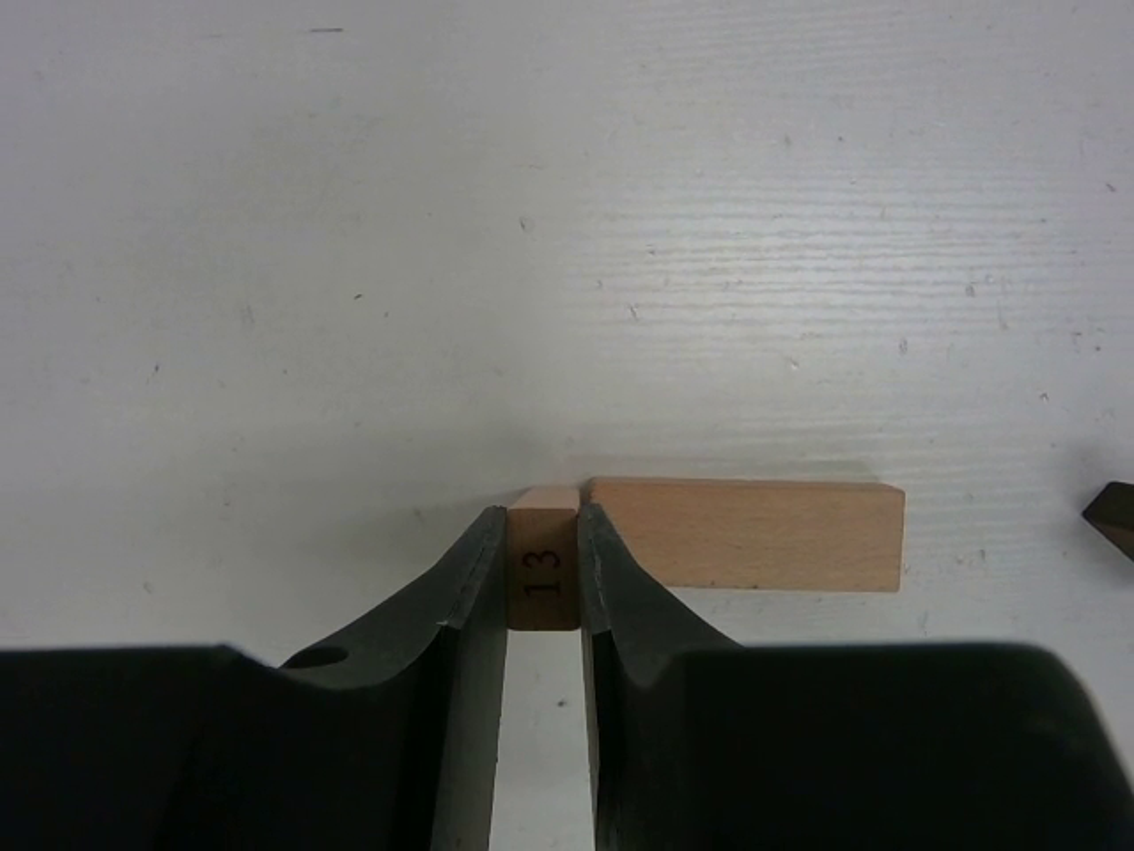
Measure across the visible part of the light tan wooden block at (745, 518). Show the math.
Actual span ≈ 3.1 cm
Endpoints: (744, 587), (747, 480)
Span in the image = sqrt((747 - 744)^2 + (587 - 480)^2) = 107 px
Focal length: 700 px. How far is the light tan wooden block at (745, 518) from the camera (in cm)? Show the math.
Distance from the camera = focal length * actual span / span in the image = 700 * 3.1 / 107 = 20.3 cm
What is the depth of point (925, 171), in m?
0.206
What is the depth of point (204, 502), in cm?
21.7
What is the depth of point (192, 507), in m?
0.218
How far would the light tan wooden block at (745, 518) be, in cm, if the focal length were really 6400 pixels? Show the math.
Distance from the camera = focal length * actual span / span in the image = 6400 * 3.1 / 107 = 185.4 cm
